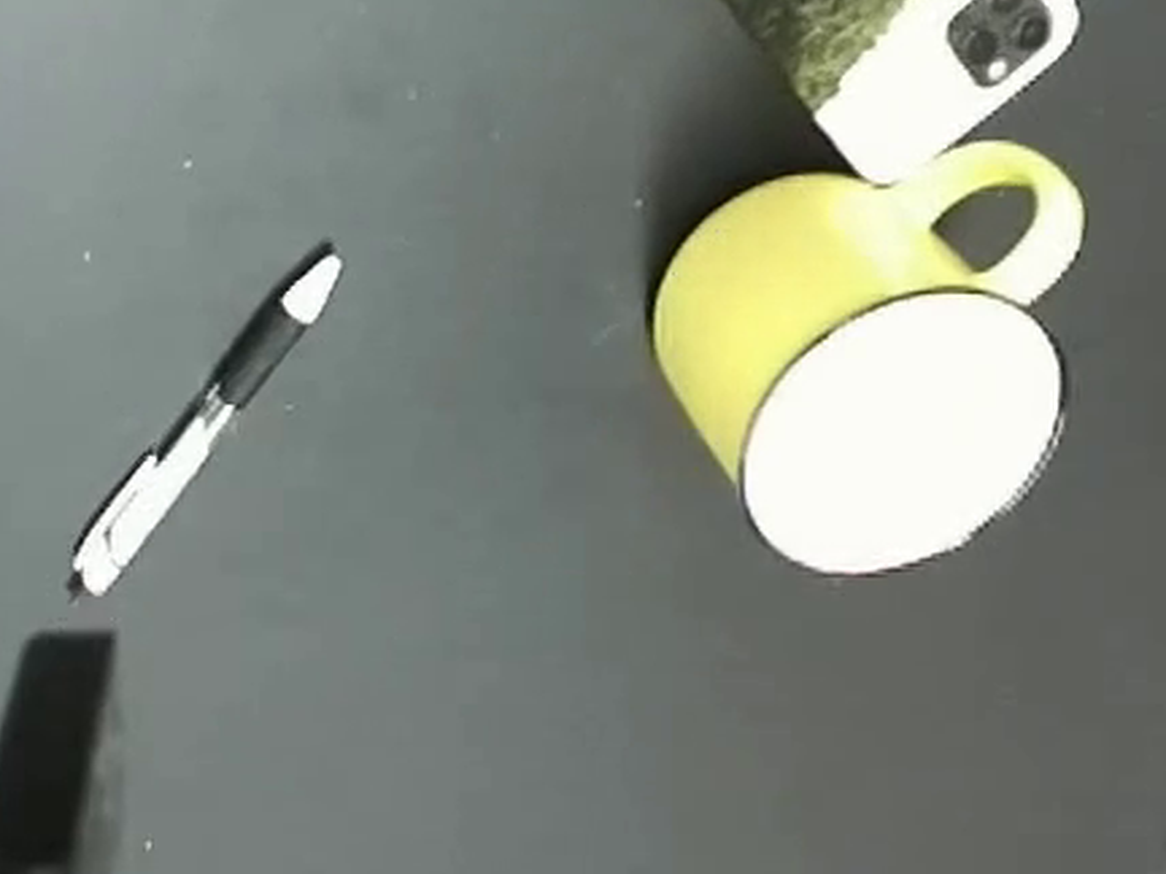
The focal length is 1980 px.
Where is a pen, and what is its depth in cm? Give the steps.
Position in the image: (109, 543)
Opposite edges: (73, 590), (333, 249)
Apparent size = √((333 − 73)² + (590 − 249)²) = 429 px
Physical size ≈ 13.7 cm
Depth = focal length × physical size ÷ apparent size = 1980 × 13.7 ÷ 429 = 63.2 cm
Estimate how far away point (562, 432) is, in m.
0.63
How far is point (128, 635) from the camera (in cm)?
64.0
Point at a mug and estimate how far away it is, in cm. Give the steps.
Position in the image: (854, 349)
Opposite edges: (850, 179), (920, 556)
Apparent size = √((920 − 850)² + (556 − 179)²) = 383 px
Physical size ≈ 11.1 cm
Depth = focal length × physical size ÷ apparent size = 1980 × 11.1 ÷ 383 = 57.4 cm
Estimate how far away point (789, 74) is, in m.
0.57
